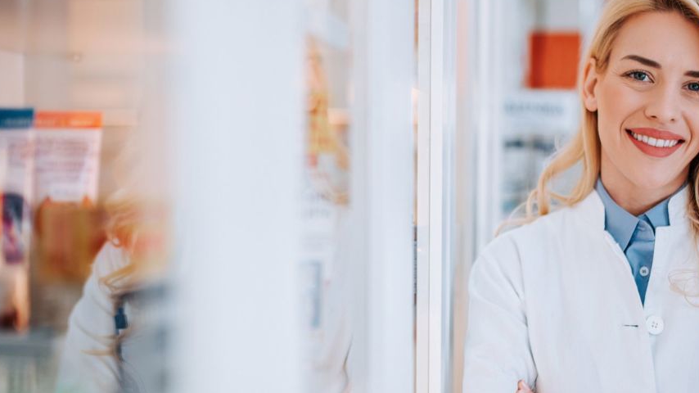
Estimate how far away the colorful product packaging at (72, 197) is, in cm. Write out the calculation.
Edges: (67, 110), (67, 283)
True span: about 6.8 cm
Span in the image = 283 - 110 = 173 px
Focal length: about 830 px
Distance = focal length * true span / span in the image = 830 * 6.8 / 173 = 32.6 cm
